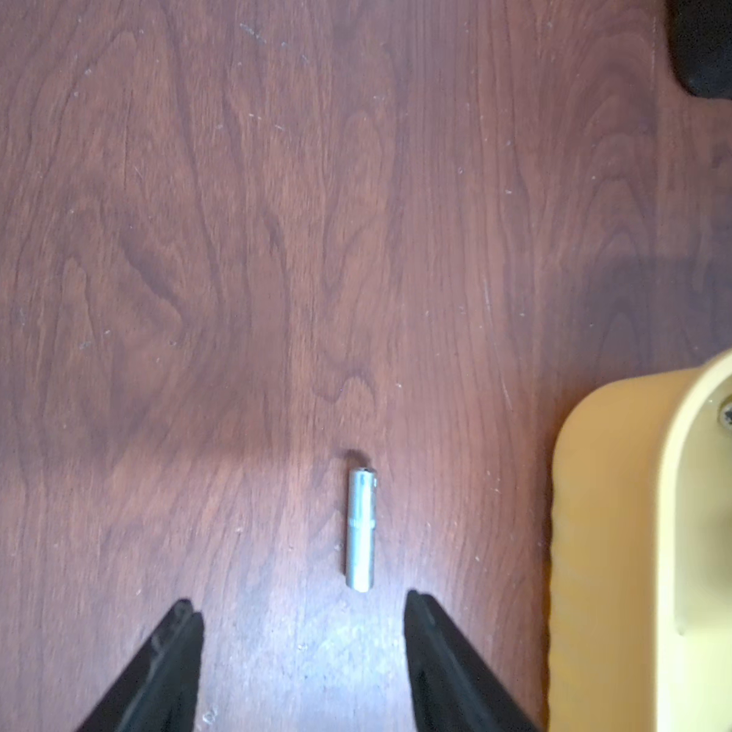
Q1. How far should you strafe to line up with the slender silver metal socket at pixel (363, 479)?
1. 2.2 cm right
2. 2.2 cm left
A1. 1.

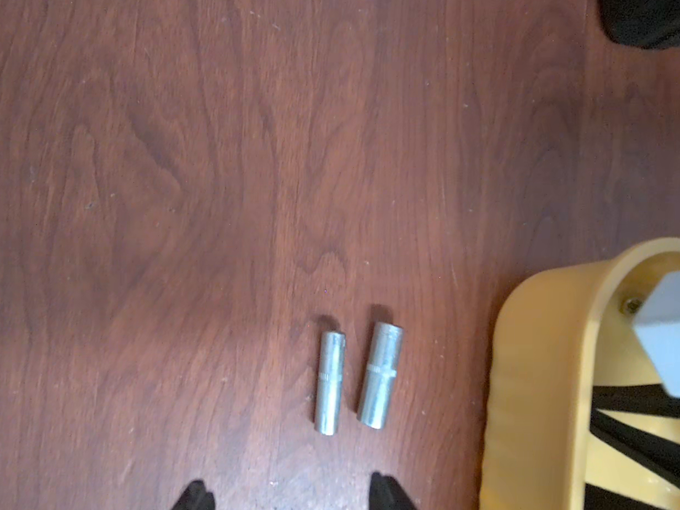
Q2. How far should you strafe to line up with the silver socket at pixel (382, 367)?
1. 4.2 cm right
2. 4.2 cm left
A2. 1.

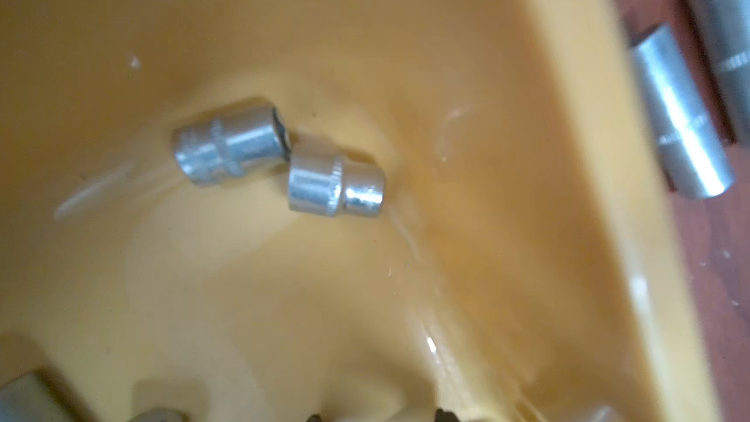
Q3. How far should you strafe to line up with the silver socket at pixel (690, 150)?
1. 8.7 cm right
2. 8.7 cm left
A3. 1.

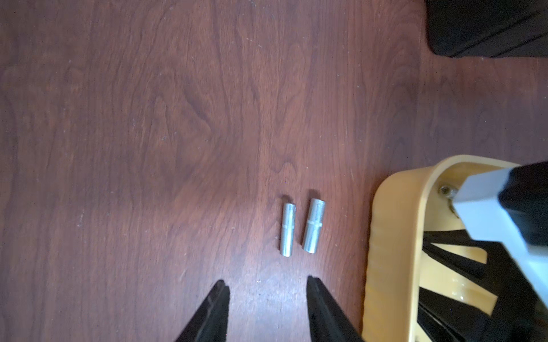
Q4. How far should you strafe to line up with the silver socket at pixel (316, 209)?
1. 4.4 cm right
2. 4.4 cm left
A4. 1.

